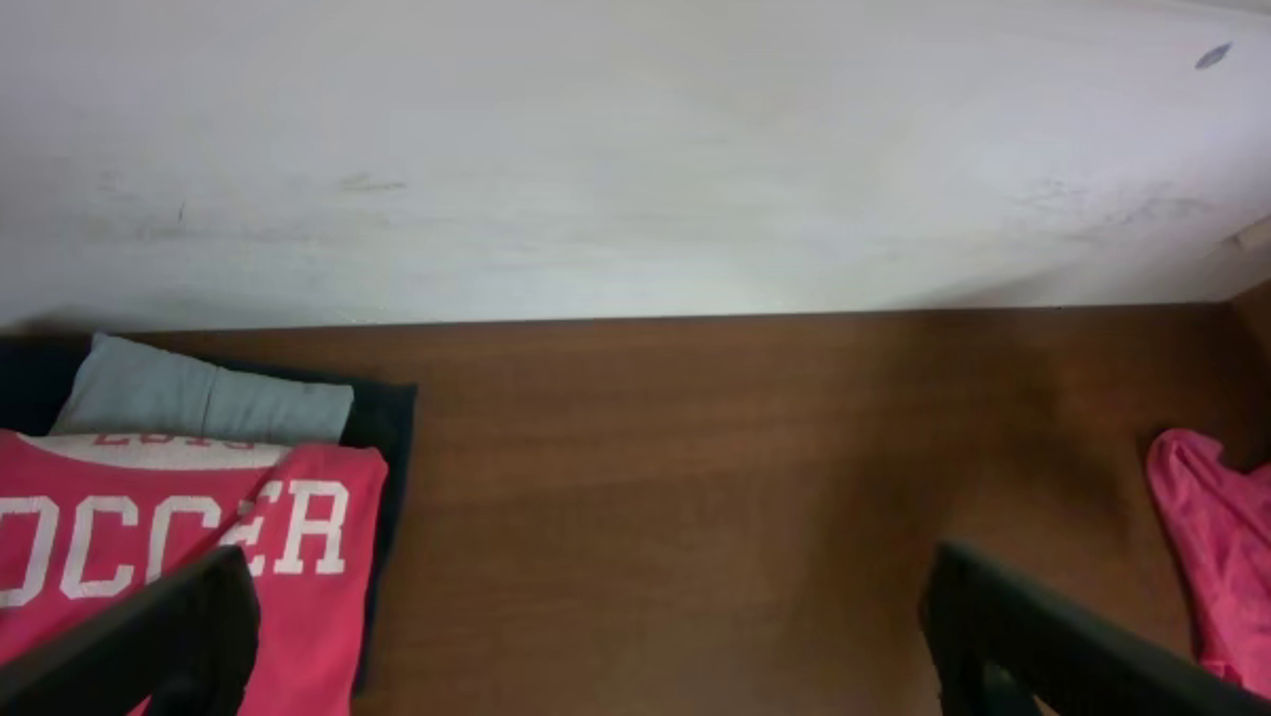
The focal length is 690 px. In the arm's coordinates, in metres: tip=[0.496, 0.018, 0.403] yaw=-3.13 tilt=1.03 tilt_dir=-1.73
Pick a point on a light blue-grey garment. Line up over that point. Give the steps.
Light blue-grey garment: pixel (142, 390)
Spot straight below the gripper: (417, 715)
Error right in the image ≈ -0.182 m
Error up in the image ≈ 0.156 m
Image right, in the arm's axes = (cos(yaw), sin(yaw)) = (cos(-3.13), sin(-3.13)) = (-1.000, -0.012)
Image up, in the arm's axes = (-sin(yaw), cos(yaw)) = (0.012, -1.000)
Move = error right × image right + error up × image up = -0.182 × (-1.000, -0.012) + 0.156 × (0.012, -1.000) = (0.184, -0.154) m
Target = tip + move = (0.496, 0.018) + (0.184, -0.154) = (0.680, -0.136) m
Length of the move = √(0.184² + (-0.154)²) = 0.240 m
Lined up before moving (within 0.02 m)? 0.240 ≥ 0.02, so no
